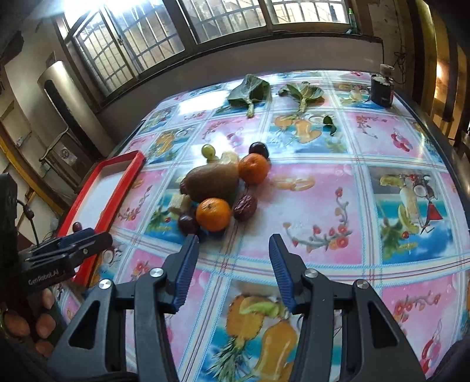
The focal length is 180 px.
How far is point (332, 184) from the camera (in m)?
0.186
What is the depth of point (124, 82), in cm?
144.3
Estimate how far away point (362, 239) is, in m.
0.137
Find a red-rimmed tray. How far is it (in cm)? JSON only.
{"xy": [95, 210], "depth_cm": 31.3}
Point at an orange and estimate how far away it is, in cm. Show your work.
Position in the image: (213, 212)
Endpoints: (196, 210), (230, 218)
Apparent size = sqrt((230 - 196)^2 + (218 - 210)^2) = 35 px
True size: about 3.6 cm
Distance = focal length * true size / apparent size = 180 * 3.6 / 35 = 18.5 cm
